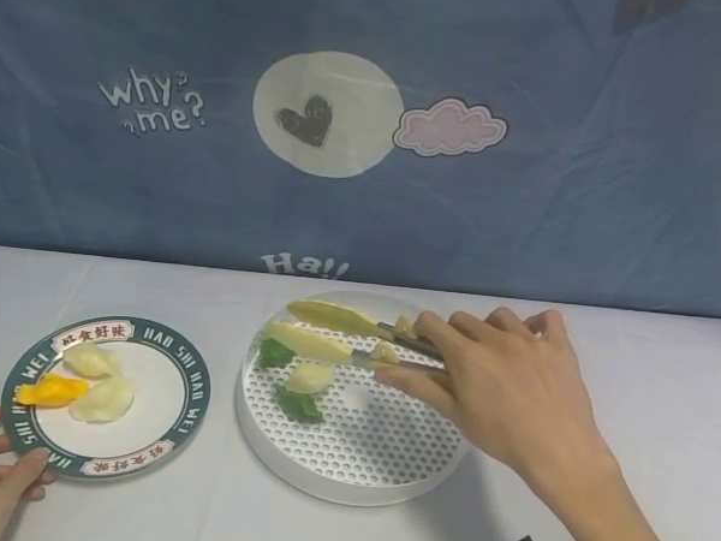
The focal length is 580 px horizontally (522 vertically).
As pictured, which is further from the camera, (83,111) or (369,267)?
(369,267)

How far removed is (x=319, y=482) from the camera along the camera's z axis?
485mm

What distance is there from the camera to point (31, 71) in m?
0.476

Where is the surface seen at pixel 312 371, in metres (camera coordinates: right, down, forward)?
(-0.047, 0.109, 0.556)

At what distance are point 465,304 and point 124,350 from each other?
0.400m

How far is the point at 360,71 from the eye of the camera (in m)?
0.468

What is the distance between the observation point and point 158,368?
0.523 meters

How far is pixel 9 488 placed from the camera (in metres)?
0.379

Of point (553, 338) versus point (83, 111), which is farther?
point (83, 111)

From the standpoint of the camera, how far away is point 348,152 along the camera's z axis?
53.3 cm

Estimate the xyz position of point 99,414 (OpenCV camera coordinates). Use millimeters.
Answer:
(-230, 140, 479)

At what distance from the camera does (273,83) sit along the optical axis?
0.482 metres

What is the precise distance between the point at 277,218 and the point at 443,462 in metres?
0.312

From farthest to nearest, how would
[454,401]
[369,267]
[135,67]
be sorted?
[369,267]
[135,67]
[454,401]

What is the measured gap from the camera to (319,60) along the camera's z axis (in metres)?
0.461

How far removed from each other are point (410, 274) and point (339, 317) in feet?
0.583

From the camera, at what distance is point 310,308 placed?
51.5 cm

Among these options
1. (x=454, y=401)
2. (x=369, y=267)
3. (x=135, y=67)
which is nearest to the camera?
(x=454, y=401)

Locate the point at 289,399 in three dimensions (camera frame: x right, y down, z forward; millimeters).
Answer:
(-64, 130, 516)

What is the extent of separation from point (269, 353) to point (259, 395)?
0.045 meters

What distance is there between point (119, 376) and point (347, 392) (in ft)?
0.705

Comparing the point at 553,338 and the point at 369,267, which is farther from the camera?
the point at 369,267

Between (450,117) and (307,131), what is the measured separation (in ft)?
0.389
